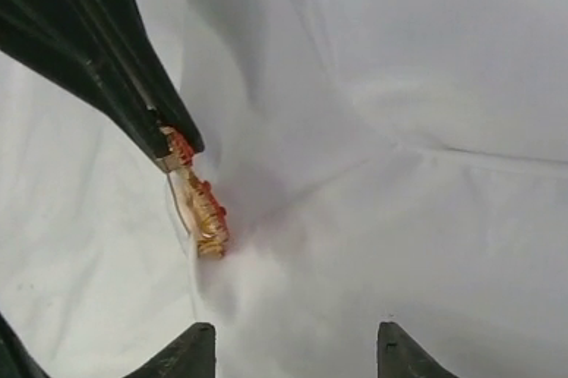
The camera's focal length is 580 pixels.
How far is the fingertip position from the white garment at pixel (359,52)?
140 mm
